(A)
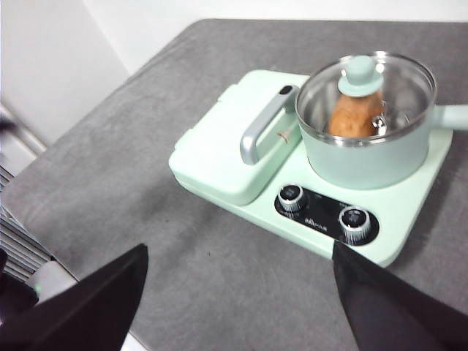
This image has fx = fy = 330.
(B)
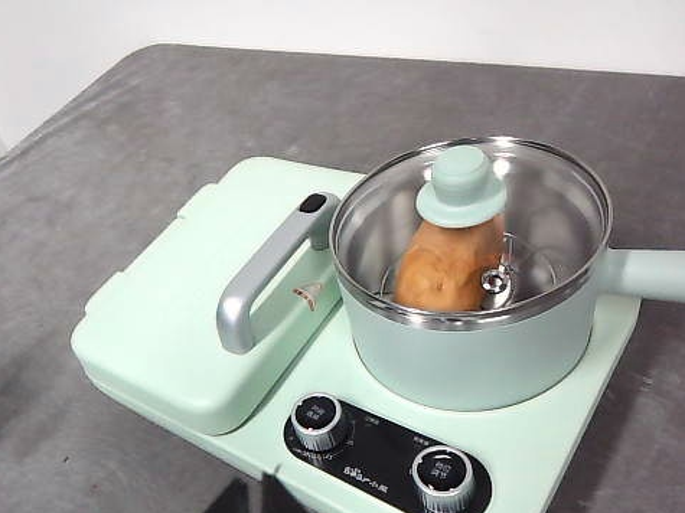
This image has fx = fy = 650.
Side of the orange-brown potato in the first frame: right.
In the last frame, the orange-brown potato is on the right.
